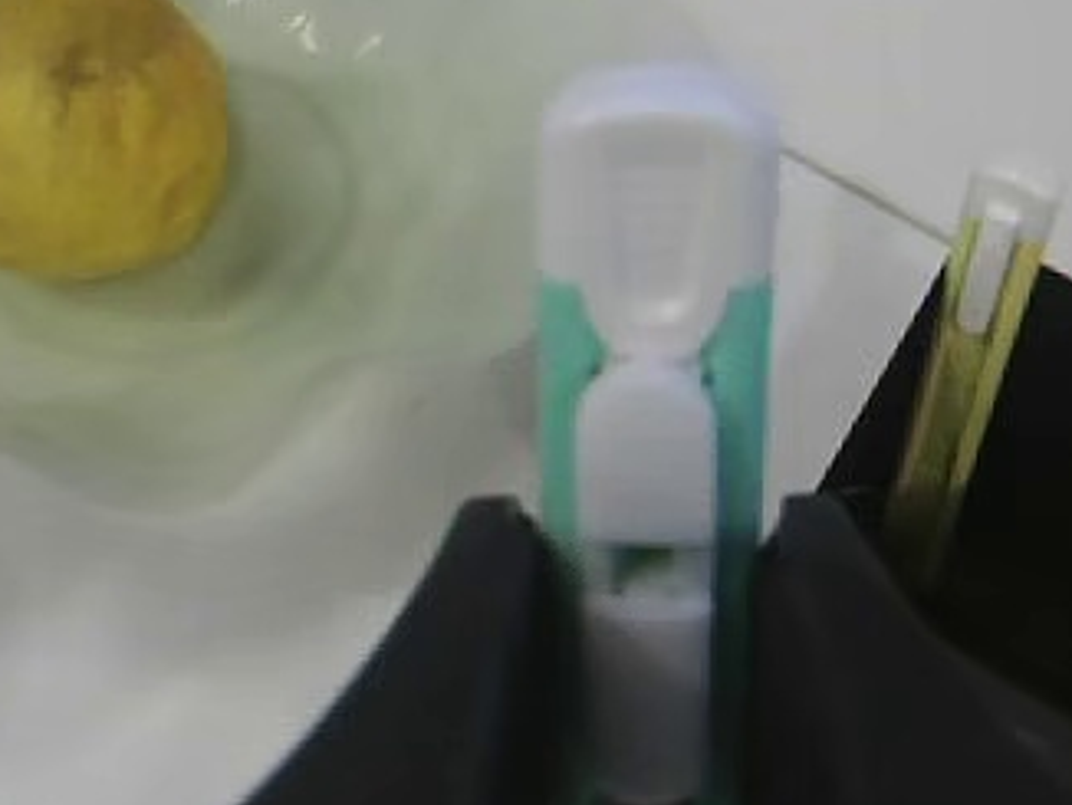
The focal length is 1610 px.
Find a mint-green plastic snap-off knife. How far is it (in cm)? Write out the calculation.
Position in the image: (659, 169)
Edges: (560, 561), (751, 561)
Span in the image = 751 - 560 = 191 px
Actual span ≈ 1.3 cm
Depth = focal length × actual span / span in the image = 1610 × 1.3 / 191 = 11.0 cm
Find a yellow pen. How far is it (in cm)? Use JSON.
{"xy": [1011, 211], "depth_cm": 26.9}
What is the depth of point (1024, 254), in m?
0.276
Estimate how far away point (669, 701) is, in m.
0.110
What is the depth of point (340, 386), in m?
0.375
